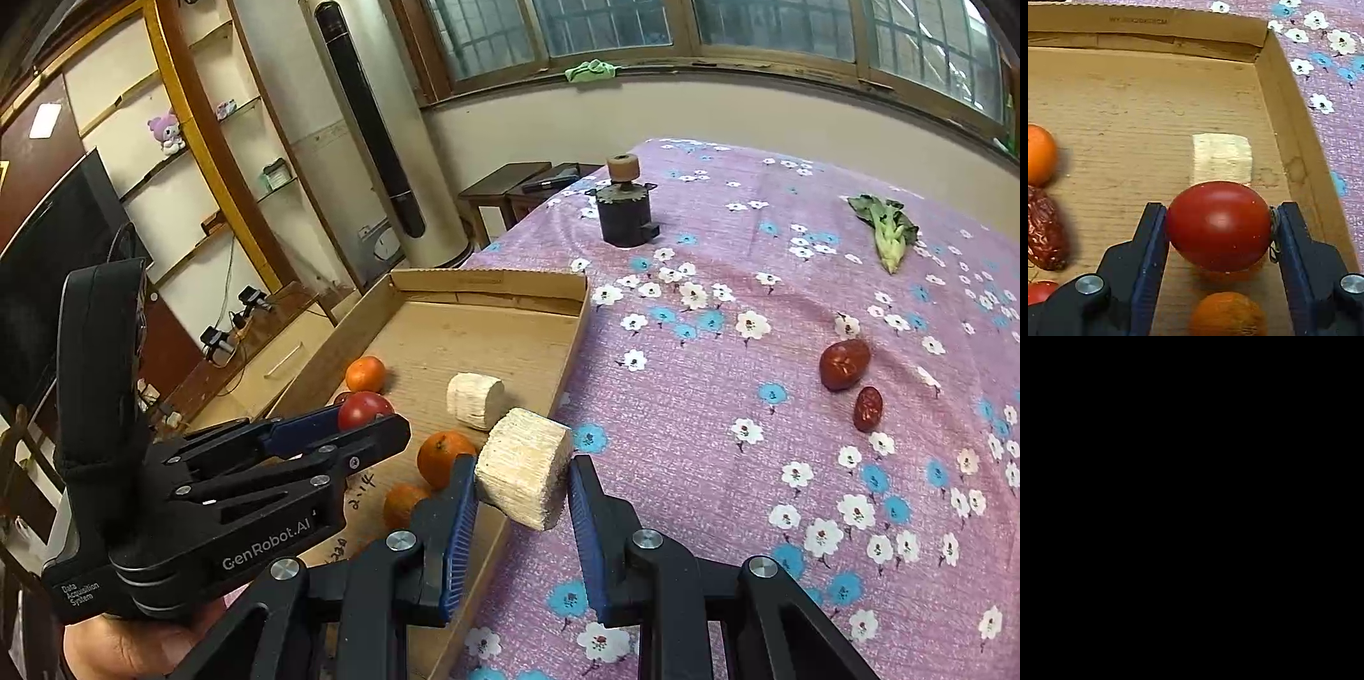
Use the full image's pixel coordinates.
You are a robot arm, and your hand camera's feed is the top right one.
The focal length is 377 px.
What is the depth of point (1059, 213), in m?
0.164
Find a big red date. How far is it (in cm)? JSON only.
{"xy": [1035, 227], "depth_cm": 14.9}
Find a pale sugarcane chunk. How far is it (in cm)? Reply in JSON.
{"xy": [1221, 157], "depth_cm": 18.9}
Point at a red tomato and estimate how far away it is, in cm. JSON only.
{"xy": [1219, 227], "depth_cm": 10.4}
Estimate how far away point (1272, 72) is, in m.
0.271
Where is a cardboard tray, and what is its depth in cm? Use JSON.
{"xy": [1142, 88], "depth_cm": 25.3}
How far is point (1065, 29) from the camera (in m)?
0.255
